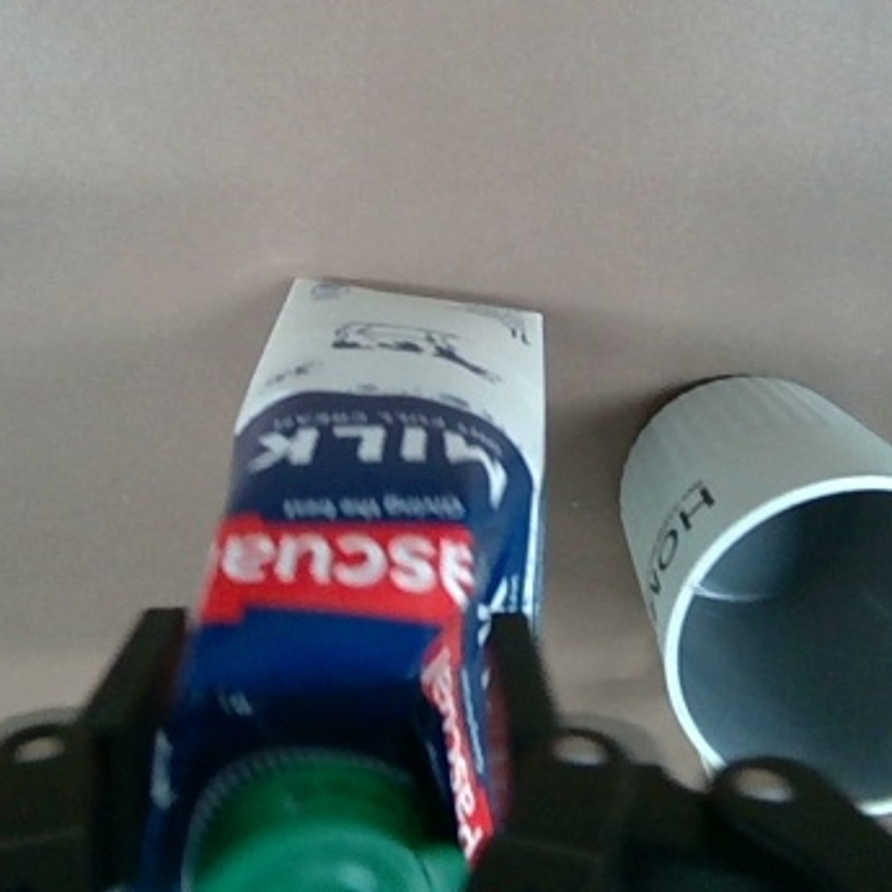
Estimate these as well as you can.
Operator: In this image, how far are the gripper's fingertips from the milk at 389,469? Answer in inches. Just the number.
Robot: 1.6
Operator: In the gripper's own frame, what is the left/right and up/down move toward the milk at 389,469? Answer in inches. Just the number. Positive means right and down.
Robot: [0.4, -1.4]
